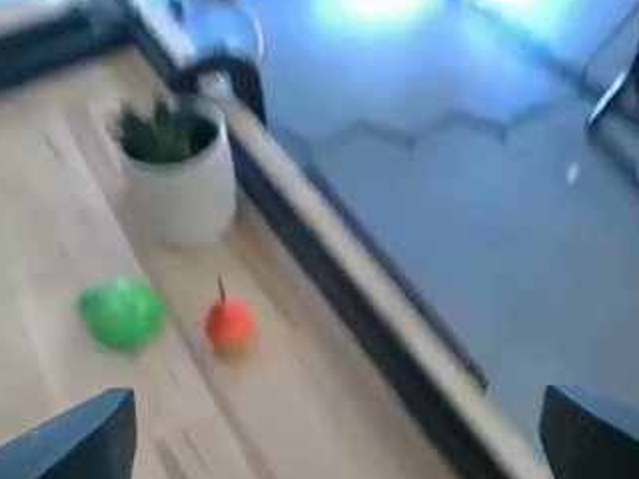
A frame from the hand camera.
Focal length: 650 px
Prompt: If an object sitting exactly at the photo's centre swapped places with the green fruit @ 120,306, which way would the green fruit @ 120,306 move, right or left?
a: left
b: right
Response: b

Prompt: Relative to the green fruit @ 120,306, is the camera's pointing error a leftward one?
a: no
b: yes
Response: a

